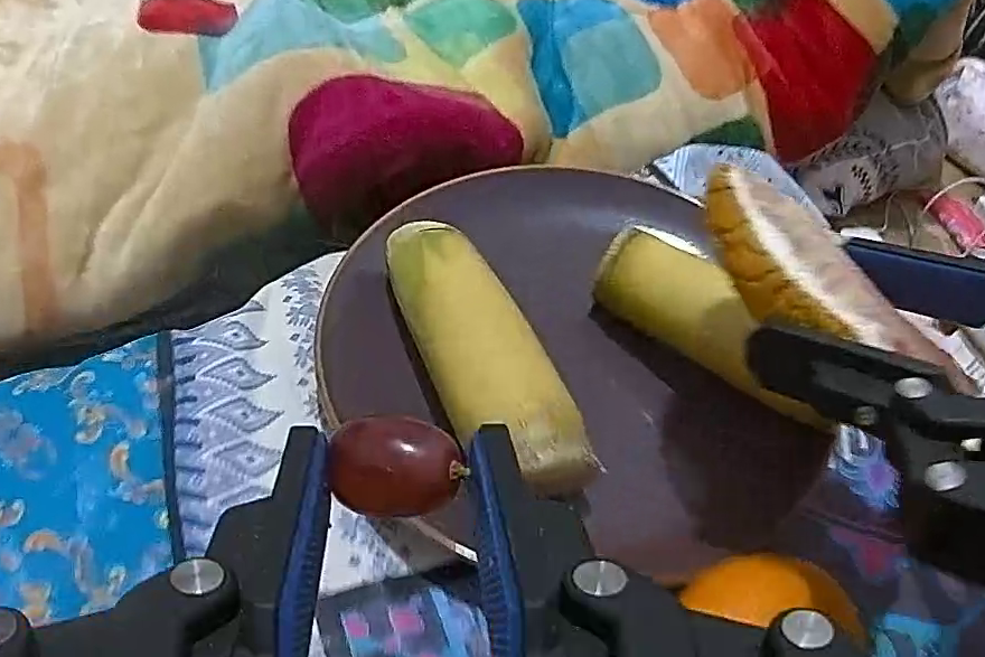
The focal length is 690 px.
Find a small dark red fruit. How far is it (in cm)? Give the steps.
Pixel: (386, 462)
Edges: (399, 416), (399, 517)
Span in the image = 517 - 416 = 101 px
Actual span ≈ 1.8 cm
Distance from the camera = focal length · actual span / span in the image = 690 · 1.8 / 101 = 12.3 cm
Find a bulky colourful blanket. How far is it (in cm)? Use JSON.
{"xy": [31, 129], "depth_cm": 40.6}
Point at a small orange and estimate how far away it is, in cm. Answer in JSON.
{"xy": [752, 589], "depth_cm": 14.3}
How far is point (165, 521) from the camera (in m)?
0.208
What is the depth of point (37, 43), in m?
0.468
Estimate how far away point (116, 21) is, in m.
0.474
